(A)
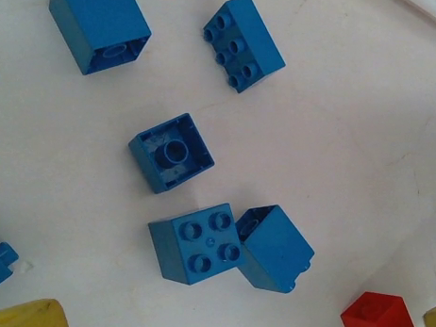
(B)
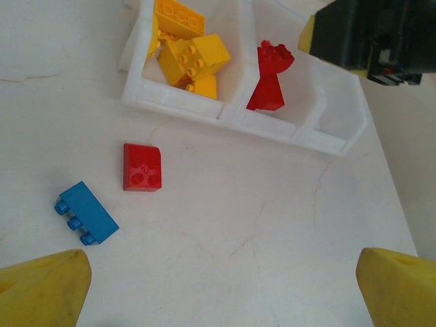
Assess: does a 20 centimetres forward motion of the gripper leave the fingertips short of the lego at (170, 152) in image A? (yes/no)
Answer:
no
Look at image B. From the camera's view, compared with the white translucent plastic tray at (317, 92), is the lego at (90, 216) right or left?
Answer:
left
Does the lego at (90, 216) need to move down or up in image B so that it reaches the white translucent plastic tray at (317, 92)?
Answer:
up
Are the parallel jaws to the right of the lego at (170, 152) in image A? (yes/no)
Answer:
yes
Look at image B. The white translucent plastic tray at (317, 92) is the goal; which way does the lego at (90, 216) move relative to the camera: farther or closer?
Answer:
farther
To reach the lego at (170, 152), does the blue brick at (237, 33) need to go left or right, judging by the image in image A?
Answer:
left
